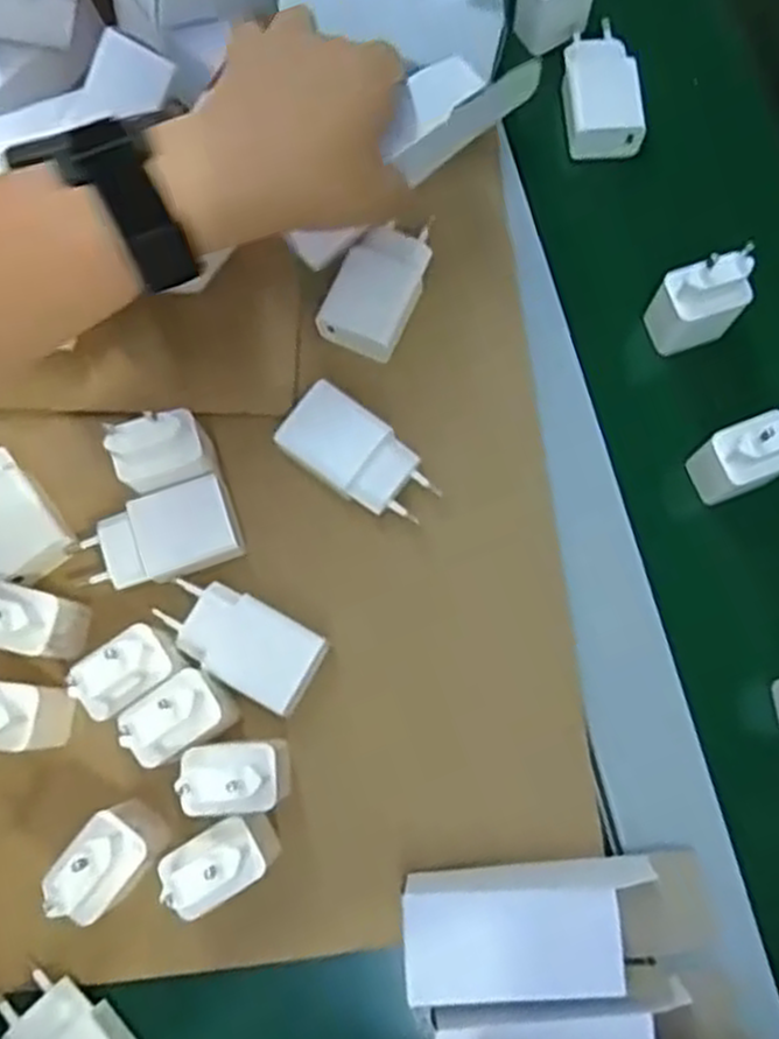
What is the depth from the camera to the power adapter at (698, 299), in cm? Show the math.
Opposite edges: (644, 325), (751, 283)
Real size parallel to the image plane: about 5.8 cm
Size in pixels = sqrt((751 - 644)^2 + (325 - 283)^2) = 115 px
Focal length: about 880 px
Depth = focal length * real size / size in pixels = 880 * 5.8 / 115 = 44.4 cm
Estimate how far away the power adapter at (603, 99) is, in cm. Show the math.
Opposite edges: (604, 19), (621, 159)
Real size parallel to the image plane: about 8.0 cm
Size in pixels = sqrt((621 - 604)^2 + (159 - 19)^2) = 141 px
Depth = focal length * real size / size in pixels = 880 * 8.0 / 141 = 49.9 cm
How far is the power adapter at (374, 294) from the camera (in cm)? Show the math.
Opposite edges: (427, 228), (364, 357)
Real size parallel to the image plane: about 7.4 cm
Size in pixels = sqrt((427 - 364)^2 + (357 - 228)^2) = 144 px
Depth = focal length * real size / size in pixels = 880 * 7.4 / 144 = 45.2 cm
